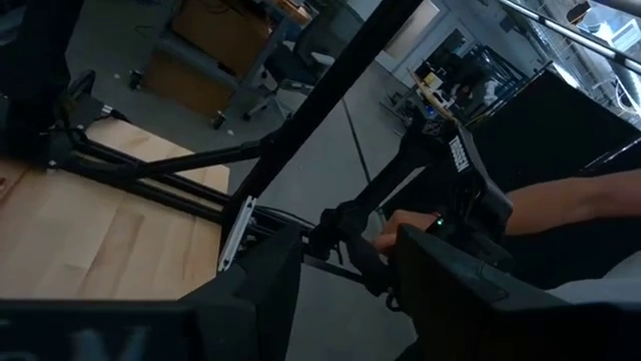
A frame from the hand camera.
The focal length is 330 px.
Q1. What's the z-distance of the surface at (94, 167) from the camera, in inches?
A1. 22.2 inches

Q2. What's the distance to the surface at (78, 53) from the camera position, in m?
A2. 1.985 metres

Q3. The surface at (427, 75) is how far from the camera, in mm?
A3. 5418 millimetres

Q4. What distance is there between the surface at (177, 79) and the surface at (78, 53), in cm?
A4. 57.6 centimetres

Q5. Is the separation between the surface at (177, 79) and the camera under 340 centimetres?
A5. yep

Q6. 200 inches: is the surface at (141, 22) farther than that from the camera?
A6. nope

